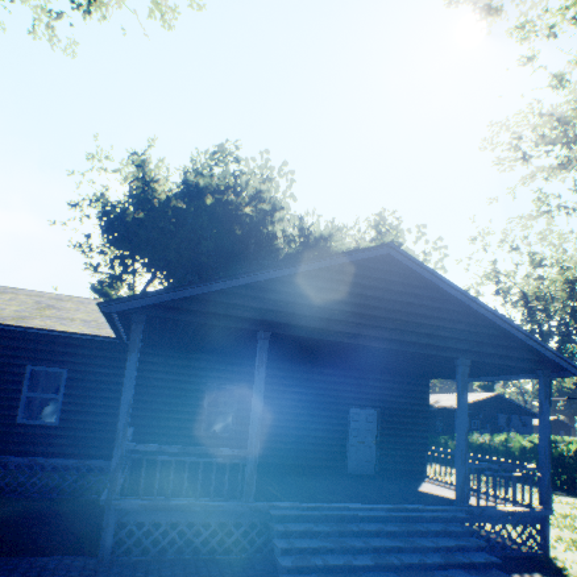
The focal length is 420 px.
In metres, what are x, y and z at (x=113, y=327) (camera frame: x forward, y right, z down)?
(8.99, -3.75, 0.87)

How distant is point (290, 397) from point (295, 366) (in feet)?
3.36

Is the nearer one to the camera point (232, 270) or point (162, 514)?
point (162, 514)

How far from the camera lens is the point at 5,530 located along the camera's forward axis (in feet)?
26.6

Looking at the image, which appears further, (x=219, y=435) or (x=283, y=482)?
(x=219, y=435)

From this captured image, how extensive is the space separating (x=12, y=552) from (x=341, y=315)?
7736mm

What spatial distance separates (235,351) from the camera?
39.8 ft

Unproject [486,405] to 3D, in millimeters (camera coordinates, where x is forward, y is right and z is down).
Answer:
(44622, 21510, 12774)

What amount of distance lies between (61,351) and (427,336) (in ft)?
33.0

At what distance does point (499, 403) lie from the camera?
4517 centimetres

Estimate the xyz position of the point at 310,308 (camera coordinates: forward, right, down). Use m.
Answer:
(9.17, 0.47, 0.48)

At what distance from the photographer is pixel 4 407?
11.1 m

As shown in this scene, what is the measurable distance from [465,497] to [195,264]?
39.9 m

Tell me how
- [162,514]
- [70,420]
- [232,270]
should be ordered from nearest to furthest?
[162,514]
[70,420]
[232,270]

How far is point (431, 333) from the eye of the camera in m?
9.95

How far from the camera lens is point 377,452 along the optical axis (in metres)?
14.0

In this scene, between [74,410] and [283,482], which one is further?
[74,410]

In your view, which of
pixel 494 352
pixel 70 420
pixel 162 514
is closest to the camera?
pixel 162 514

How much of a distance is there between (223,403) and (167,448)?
1533 centimetres

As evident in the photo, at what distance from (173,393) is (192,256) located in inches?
1322

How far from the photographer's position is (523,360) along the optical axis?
10592 mm

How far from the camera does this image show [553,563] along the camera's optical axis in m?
8.94

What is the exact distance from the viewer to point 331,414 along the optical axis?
45.5ft
